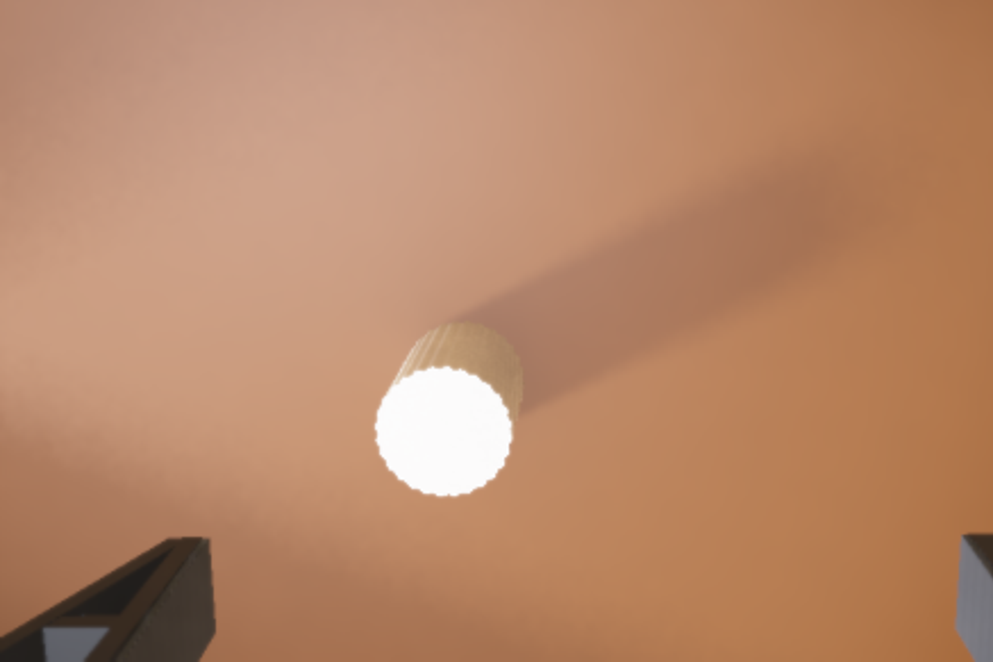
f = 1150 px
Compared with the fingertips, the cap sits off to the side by 2 cm left.
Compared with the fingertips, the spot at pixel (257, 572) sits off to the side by 6 cm left.
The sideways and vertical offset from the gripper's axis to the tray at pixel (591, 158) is 0 cm right and 3 cm up.
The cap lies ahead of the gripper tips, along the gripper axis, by 5 cm.
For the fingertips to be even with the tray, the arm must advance 7 cm.
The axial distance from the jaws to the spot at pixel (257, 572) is 8 cm.
